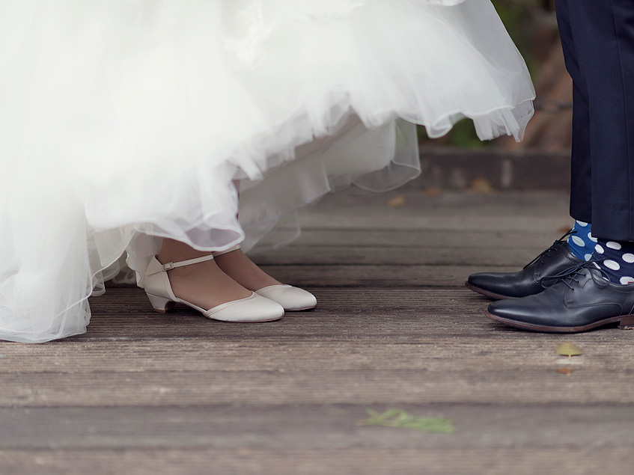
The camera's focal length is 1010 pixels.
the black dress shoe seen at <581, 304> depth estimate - 1.7 m
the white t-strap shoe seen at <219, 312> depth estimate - 1.7 m
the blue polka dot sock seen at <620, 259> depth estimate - 1.7 m
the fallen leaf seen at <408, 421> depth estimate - 1.3 m
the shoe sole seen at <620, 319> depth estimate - 1.7 m
